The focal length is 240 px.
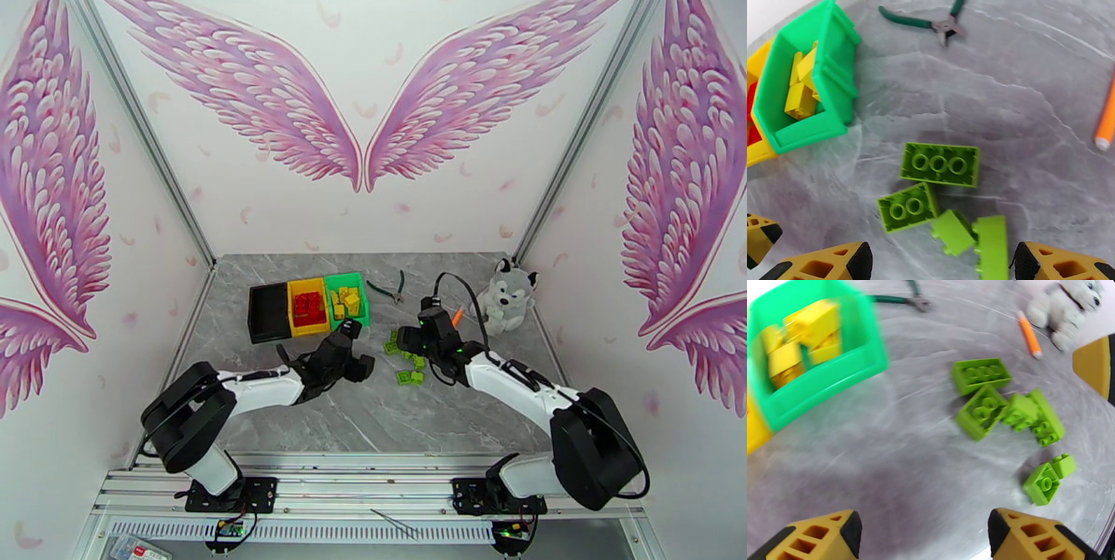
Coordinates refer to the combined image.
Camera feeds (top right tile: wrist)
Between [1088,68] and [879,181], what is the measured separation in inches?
9.58

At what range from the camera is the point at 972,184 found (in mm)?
175

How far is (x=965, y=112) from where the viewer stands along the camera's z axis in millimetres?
217

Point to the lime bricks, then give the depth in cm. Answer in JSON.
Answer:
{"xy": [938, 166], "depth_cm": 19.3}

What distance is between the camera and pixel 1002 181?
189mm

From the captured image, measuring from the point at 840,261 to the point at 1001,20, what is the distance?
27.1cm

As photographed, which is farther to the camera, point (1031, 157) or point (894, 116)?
point (894, 116)

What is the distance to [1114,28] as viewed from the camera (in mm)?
187

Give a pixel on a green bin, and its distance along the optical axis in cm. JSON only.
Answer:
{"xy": [807, 135], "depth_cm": 22.8}

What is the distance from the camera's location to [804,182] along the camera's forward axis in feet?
0.848

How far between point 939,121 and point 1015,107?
0.238 feet

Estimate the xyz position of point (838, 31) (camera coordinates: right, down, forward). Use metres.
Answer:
(-0.115, -0.132, 0.246)

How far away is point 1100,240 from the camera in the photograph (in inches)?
5.68

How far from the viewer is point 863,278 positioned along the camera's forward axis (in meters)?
0.077

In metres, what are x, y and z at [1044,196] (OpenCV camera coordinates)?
(0.094, 0.047, 0.174)

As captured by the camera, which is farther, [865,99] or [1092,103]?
[865,99]

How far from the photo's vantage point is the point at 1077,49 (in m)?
0.197

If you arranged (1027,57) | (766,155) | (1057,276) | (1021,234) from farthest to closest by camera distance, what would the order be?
(766,155)
(1027,57)
(1021,234)
(1057,276)

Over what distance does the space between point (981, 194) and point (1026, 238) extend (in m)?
0.056
